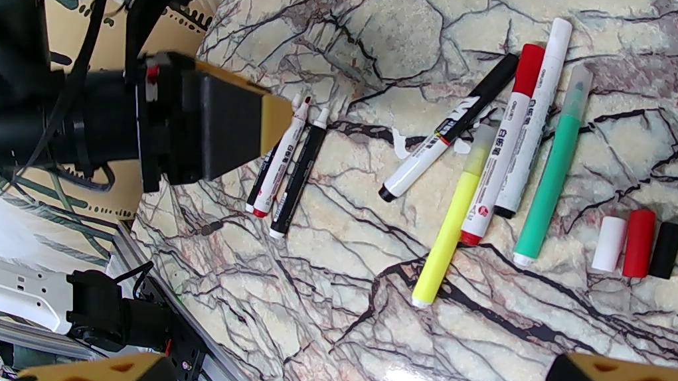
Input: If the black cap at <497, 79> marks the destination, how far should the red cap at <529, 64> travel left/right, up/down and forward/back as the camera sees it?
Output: 19 millimeters to the left; 9 millimeters down; 18 millimeters forward.
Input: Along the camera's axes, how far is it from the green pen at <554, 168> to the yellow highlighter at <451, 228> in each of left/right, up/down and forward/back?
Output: 59 millimeters to the left; 42 millimeters down; 33 millimeters forward.
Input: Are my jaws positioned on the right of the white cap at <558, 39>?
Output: No.
